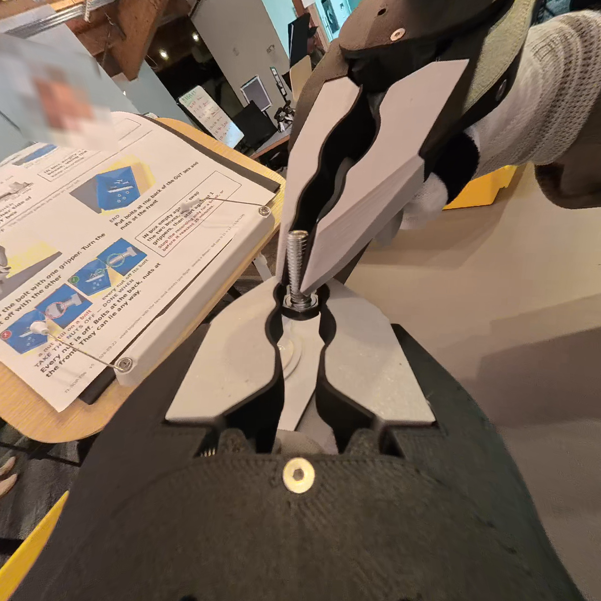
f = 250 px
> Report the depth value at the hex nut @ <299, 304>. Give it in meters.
approx. 0.112m
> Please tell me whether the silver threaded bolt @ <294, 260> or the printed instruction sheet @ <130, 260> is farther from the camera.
the printed instruction sheet
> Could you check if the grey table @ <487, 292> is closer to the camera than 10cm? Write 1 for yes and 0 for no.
0
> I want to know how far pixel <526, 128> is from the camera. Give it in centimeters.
approx. 13.3cm
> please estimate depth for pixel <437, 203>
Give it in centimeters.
approx. 11.2cm
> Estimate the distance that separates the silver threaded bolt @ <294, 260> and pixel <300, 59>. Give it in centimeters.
approx. 281.3cm
